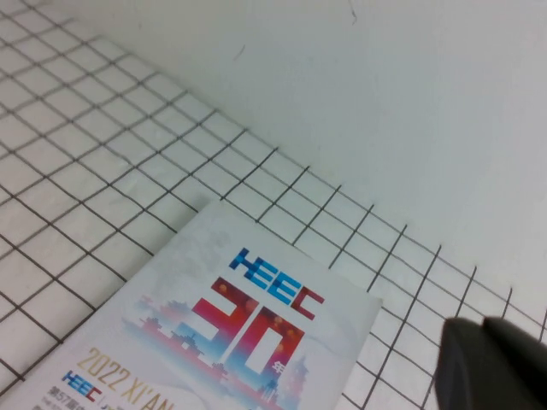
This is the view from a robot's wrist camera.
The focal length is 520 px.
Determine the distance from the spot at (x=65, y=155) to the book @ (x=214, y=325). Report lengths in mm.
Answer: 235 mm
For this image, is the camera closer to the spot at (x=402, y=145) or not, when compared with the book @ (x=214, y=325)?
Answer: No.
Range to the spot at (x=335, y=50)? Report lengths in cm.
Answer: It's 53.8 cm away.
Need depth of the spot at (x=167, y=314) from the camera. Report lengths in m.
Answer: Around 0.451 m.
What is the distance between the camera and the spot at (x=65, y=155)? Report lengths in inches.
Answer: Looks like 20.9 in.
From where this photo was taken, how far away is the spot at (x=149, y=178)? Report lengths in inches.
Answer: 21.6 in or so.
